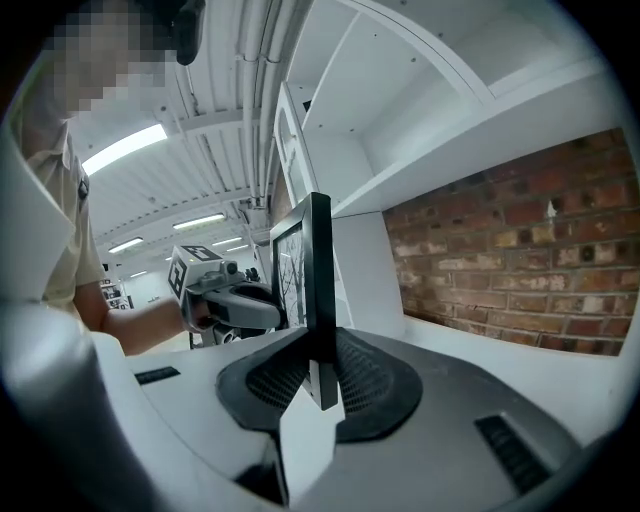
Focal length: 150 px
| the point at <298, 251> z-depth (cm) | 12.6 |
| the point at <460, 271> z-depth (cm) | 39.0 |
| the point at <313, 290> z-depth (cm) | 10.4 |
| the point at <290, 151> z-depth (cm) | 51.8 |
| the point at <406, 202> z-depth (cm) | 51.8 |
